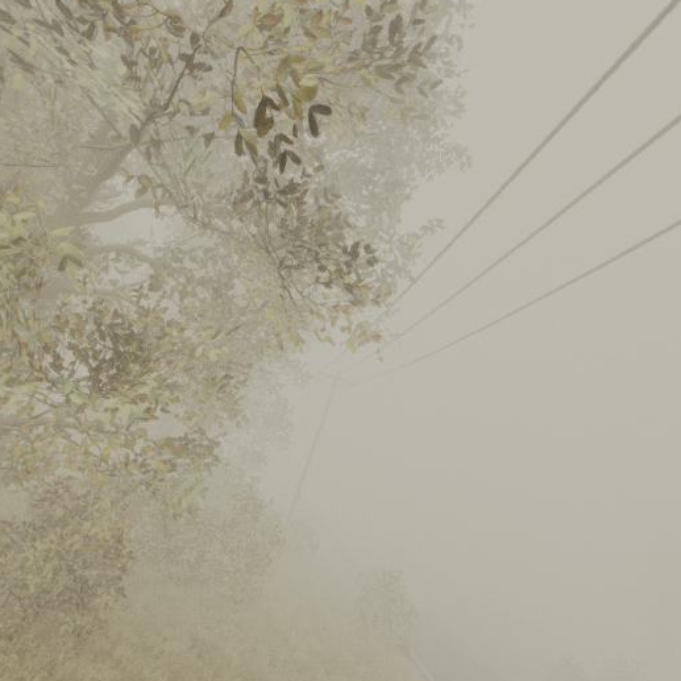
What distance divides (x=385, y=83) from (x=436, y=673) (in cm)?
2193

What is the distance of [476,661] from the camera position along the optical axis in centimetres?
2394

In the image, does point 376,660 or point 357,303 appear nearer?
point 357,303

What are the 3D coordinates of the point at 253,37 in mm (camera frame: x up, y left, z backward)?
(2555, 732, -3387)

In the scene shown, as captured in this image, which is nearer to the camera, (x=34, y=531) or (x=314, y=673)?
(x=34, y=531)

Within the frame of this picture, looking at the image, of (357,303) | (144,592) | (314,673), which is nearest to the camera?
(357,303)

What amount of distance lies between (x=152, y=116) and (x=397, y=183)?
564 centimetres

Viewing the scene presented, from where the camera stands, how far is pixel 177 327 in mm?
6026

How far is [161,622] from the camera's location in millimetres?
11045

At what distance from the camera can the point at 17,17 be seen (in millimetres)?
4760

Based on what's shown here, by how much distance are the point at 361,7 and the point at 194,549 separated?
1490 cm

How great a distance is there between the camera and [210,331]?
17.8 ft

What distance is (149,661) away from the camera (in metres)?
9.18

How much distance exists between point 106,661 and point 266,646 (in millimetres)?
5056

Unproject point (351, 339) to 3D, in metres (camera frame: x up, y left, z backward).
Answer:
(0.04, -0.11, -4.73)

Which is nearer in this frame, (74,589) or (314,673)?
(74,589)

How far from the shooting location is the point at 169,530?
14248 millimetres

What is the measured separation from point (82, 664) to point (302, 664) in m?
7.59

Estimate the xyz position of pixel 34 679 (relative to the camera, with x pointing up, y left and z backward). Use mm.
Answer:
(-5330, 4856, -6860)

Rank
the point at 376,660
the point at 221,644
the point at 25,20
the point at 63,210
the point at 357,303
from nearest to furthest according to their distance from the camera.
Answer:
the point at 357,303 < the point at 25,20 < the point at 63,210 < the point at 221,644 < the point at 376,660

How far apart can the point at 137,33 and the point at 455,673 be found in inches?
974

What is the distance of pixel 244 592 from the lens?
15.6m
